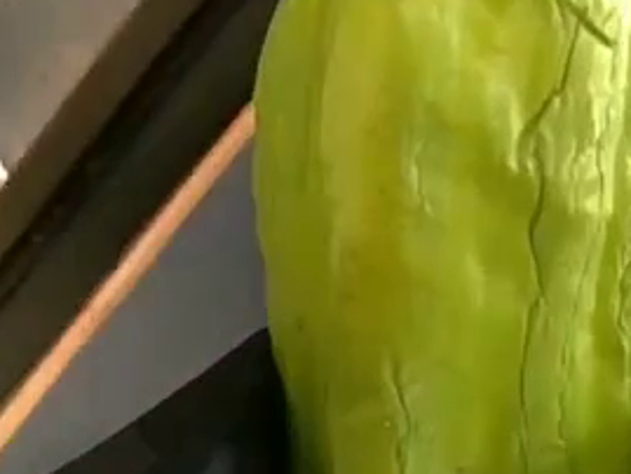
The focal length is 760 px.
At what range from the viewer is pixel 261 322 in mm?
120

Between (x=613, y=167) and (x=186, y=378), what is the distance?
7.6 centimetres

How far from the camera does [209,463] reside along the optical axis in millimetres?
69

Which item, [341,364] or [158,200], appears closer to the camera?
[341,364]

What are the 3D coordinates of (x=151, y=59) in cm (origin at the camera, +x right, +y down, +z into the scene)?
(-2.3, -2.5, 11.0)

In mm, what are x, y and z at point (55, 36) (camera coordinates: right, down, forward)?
(-284, -221, 876)

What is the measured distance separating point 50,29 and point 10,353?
0.829 m

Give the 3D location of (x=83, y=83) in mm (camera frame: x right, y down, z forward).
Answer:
(-33, -22, 113)

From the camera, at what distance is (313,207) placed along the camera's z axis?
0.258 feet

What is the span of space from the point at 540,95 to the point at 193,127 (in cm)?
5.6

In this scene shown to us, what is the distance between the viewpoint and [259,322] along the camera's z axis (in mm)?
120

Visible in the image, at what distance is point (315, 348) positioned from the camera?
81 millimetres

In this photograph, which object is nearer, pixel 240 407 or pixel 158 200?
pixel 240 407

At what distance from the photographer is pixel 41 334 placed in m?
0.120

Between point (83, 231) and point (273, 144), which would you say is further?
point (83, 231)

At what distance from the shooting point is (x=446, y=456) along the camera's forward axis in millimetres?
77

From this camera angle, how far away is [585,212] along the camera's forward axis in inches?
2.85

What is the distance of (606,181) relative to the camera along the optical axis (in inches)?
2.85

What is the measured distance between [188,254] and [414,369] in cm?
5.2

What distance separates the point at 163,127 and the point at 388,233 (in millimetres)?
50
